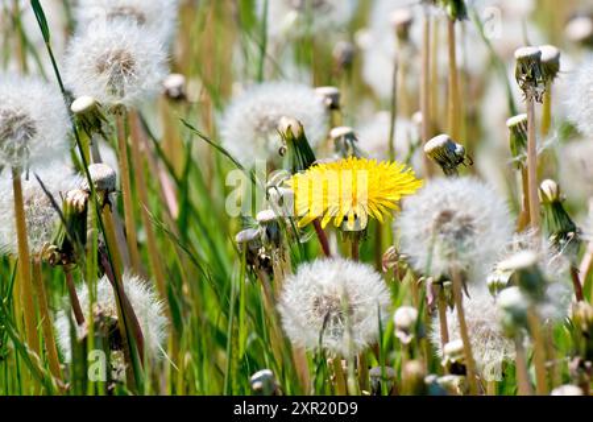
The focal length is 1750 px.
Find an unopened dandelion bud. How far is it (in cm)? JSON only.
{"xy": [558, 220], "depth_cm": 63.0}
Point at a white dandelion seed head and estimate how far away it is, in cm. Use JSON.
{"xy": [455, 228], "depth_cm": 56.4}
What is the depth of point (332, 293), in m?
0.61
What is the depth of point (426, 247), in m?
0.57
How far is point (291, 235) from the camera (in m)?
0.64
